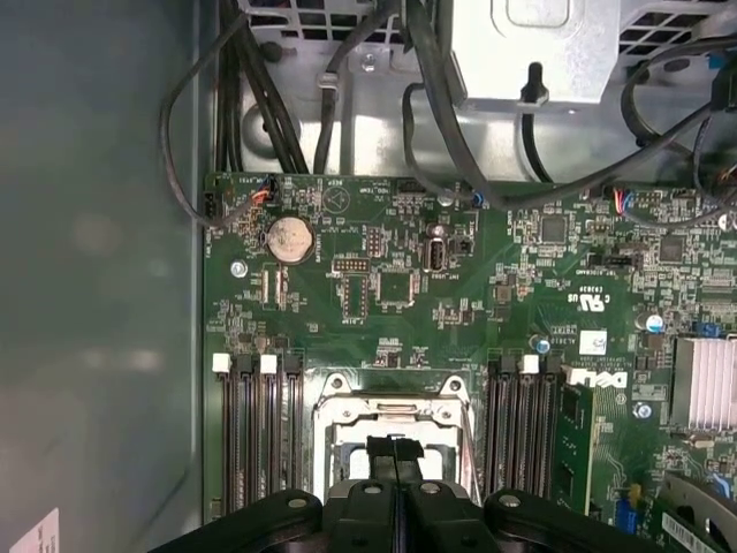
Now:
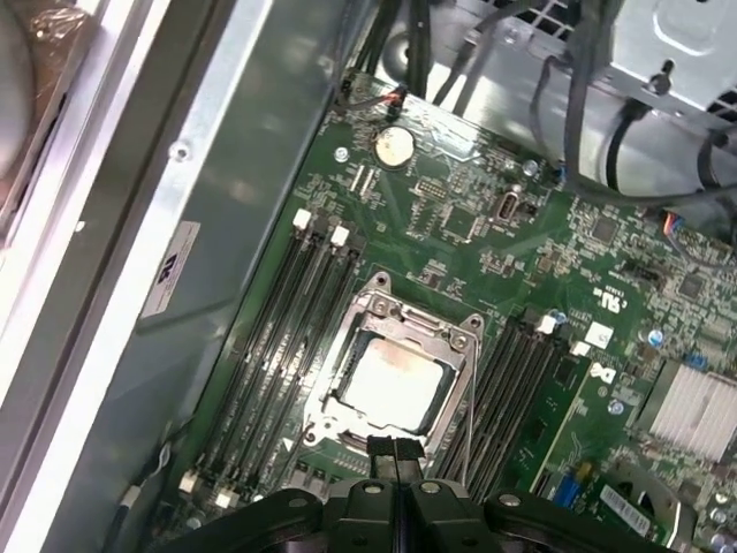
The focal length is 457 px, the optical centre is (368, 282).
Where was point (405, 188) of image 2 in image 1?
[321, 275]
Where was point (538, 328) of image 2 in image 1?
[523, 371]
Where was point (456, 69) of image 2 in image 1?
[326, 121]
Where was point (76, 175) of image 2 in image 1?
out of view
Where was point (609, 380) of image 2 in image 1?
[624, 385]
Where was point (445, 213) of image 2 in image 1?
[374, 284]
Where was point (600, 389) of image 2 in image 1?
[618, 398]
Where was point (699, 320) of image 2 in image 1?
[695, 281]
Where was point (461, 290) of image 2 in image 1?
[425, 357]
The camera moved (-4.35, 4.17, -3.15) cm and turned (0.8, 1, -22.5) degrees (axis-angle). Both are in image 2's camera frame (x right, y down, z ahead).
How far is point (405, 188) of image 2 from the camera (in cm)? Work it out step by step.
Match in image 1: (321, 275)
Lens distortion: small
Corrected for the turn = (321, 275) rotated by (-0.8, -1, 22.5) degrees = (318, 262)
Parallax in x = 318 - 405 = -87 px
Pixels from centre = 318 - 368 = -50 px
Depth = (focal length * move right - pixels from centre * move ahead) / parallax = (457 * (-4.35) - (-50) * (-3.15)) / (-87) = (-1987.95 - 157.5) / (-87) = -2145.45 / (-87) = 24.7 cm
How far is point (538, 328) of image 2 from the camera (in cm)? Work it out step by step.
Match in image 1: (523, 371)
Lens distortion: small
Corrected for the turn = (523, 371) rotated by (-0.8, -1, 22.5) degrees = (468, 428)
Parallax in y = 428 - 328 = 100 px
Pixels from centre = 428 - 282 = 146 px
Depth = (focal length * move down - pixels from centre * move ahead) / parallax = (457 * 4.17 - 146 * (-3.15)) / 100 = (1905.69 - (-459.9)) / 100 = 2365.59 / 100 = 23.7 cm
